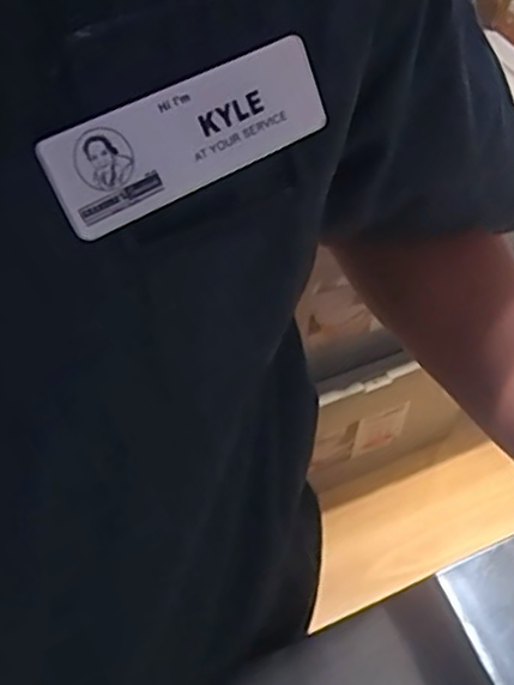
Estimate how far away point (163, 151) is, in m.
0.18
